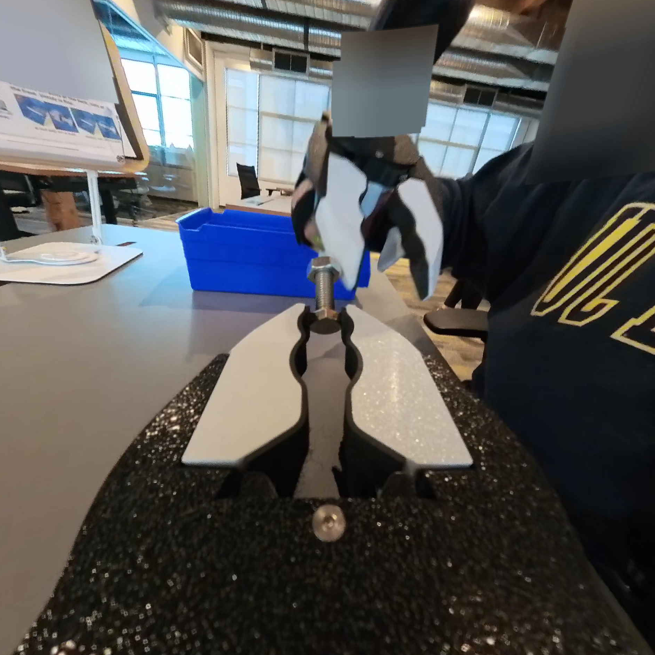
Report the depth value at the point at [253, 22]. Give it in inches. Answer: 148.8 in
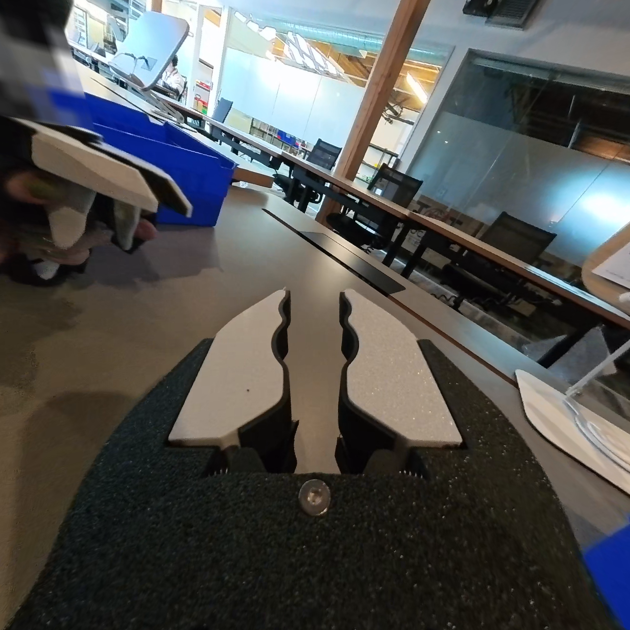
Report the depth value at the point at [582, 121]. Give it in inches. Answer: 102.7 in
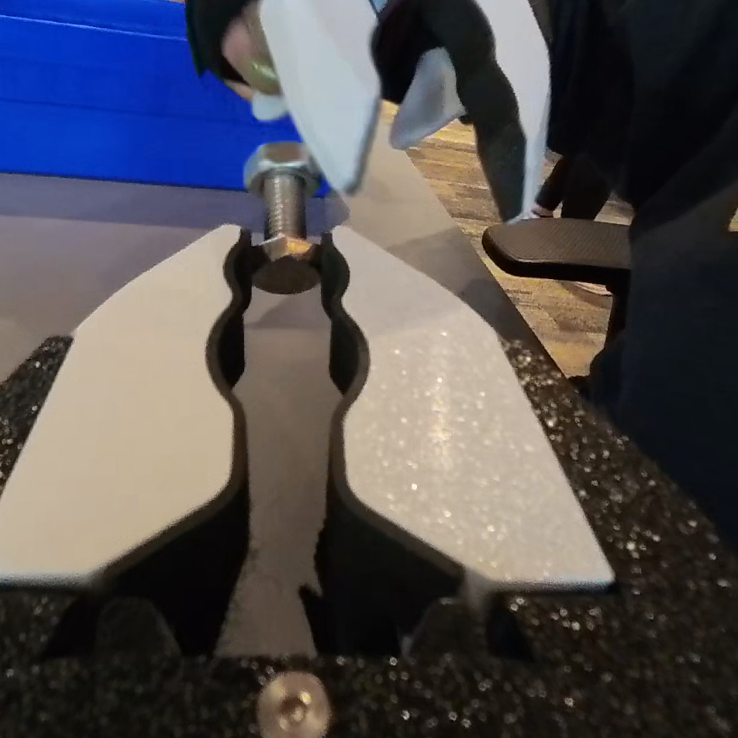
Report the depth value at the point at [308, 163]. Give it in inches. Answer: 5.6 in
